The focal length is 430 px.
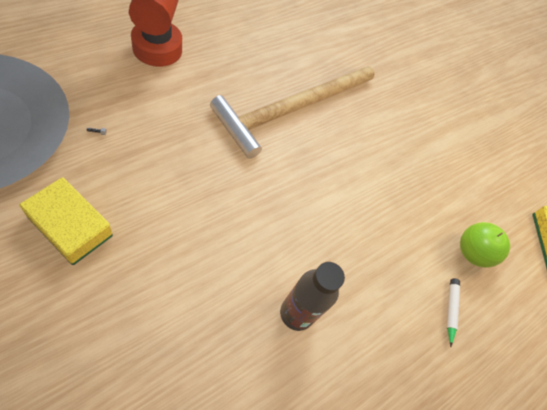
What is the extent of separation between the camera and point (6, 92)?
62.1cm

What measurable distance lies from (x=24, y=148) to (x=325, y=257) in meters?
0.44

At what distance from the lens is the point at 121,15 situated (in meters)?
0.75

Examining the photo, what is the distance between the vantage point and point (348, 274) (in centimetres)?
58.7

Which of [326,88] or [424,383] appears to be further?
[326,88]

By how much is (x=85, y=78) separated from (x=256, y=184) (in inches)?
12.55

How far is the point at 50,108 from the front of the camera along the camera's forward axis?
0.61m

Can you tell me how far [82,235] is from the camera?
1.666 feet

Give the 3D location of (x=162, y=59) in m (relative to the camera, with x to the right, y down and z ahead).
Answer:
(-0.180, -0.235, 0.690)

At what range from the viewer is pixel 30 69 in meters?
0.63

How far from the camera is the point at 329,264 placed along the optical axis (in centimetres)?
43.3

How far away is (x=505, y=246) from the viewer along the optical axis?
59.0 cm

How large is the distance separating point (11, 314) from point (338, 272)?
0.37m

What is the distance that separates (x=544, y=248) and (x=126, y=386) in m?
0.63

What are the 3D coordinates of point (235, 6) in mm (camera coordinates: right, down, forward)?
(-72, -379, 817)
